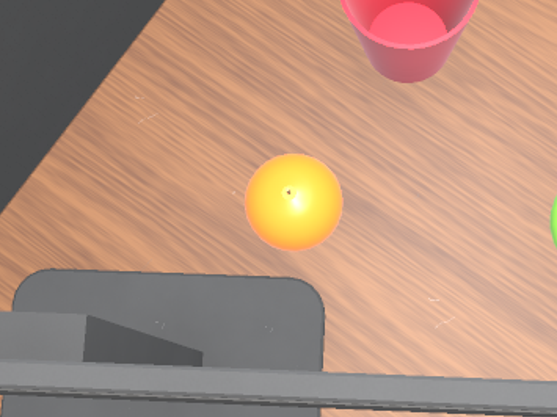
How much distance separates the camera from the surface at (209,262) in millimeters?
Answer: 737
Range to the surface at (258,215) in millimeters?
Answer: 685
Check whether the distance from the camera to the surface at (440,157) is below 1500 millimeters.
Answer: Yes.
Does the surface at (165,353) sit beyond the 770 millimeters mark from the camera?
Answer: No.
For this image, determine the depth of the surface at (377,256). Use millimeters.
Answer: 724
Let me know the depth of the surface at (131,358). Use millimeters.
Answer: 526
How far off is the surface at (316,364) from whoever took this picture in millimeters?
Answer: 704
